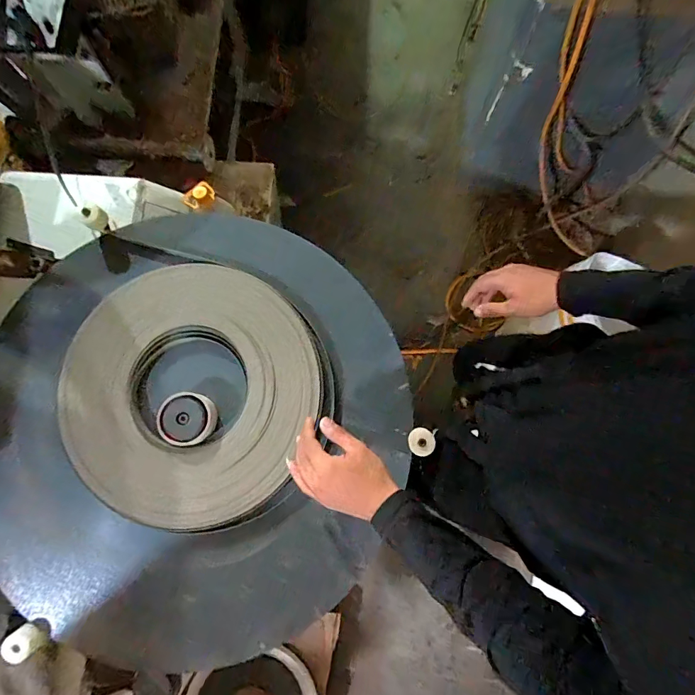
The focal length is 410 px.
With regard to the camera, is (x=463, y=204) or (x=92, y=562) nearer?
(x=92, y=562)

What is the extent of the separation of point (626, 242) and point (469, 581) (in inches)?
56.14

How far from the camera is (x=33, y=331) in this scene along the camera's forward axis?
28.15 inches

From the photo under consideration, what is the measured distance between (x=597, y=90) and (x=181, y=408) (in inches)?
52.18

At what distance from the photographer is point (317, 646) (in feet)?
4.365

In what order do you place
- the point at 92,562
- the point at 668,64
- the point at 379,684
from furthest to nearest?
the point at 379,684 → the point at 668,64 → the point at 92,562

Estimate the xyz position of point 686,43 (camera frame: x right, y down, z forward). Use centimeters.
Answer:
(79.7, -71.5, 95.4)

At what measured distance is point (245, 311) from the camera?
0.696 m

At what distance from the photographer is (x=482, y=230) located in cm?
169.5

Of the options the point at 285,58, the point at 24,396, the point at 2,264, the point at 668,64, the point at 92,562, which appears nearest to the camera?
the point at 92,562

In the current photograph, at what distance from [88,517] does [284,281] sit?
1.570ft

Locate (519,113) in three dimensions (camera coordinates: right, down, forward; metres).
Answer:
(0.522, -0.711, 1.230)

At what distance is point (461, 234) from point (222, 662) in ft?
5.266

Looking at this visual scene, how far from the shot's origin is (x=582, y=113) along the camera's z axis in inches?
46.58

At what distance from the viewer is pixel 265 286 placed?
2.315 ft

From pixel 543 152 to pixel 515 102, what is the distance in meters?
0.209

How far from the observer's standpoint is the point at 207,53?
117.5 centimetres

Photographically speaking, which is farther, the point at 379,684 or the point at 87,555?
the point at 379,684

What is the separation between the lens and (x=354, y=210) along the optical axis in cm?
181.7

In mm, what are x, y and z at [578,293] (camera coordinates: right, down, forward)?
(332, -77, 583)

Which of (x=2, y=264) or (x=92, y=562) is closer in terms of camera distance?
(x=92, y=562)

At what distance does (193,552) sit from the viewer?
0.619m

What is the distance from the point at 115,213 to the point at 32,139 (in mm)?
493
